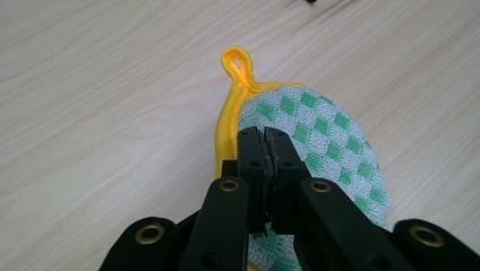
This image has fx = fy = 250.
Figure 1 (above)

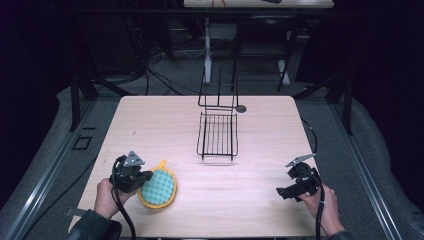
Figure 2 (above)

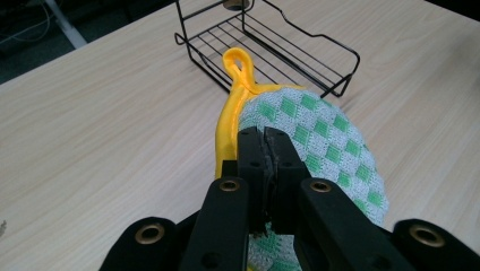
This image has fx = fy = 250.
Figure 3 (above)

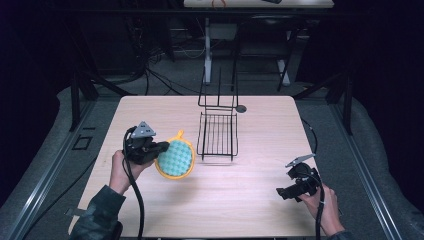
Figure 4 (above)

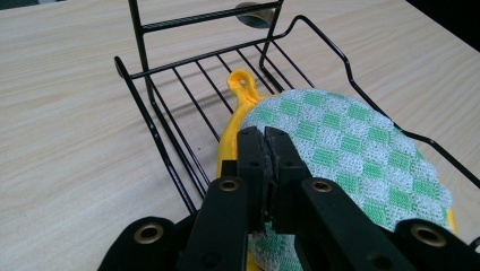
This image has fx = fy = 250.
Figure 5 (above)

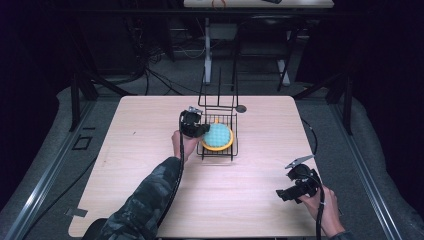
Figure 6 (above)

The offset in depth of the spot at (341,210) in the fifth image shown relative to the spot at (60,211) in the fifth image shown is -8.0 centimetres.
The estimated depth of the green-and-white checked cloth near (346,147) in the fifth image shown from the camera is 11.9 centimetres.
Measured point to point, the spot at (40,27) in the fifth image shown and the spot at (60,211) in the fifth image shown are 17.1 centimetres apart.
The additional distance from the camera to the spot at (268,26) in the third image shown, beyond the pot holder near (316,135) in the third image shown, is 26.2 centimetres.
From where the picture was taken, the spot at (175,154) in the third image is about 28.7 centimetres away.
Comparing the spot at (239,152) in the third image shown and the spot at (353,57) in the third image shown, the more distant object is the spot at (353,57) in the third image shown.
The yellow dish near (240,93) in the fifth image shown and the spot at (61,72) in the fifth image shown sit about 14.8 centimetres from each other.
